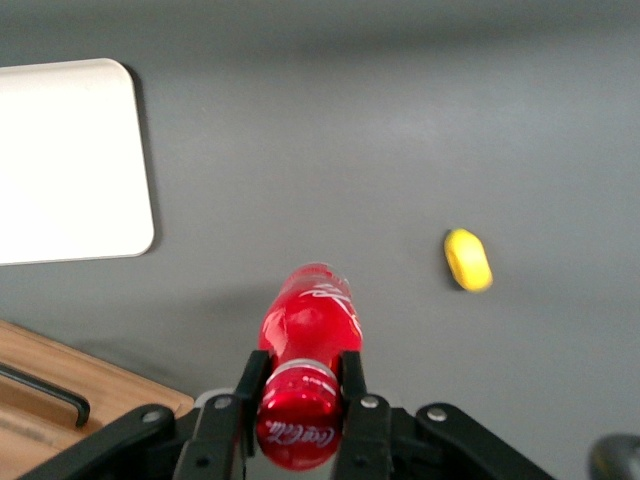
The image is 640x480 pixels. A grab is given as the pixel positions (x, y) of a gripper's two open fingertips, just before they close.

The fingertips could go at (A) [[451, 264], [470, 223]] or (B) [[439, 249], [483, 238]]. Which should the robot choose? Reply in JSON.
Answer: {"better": "B", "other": "finger_hits_object"}

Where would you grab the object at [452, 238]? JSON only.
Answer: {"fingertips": [[435, 263], [493, 258]]}

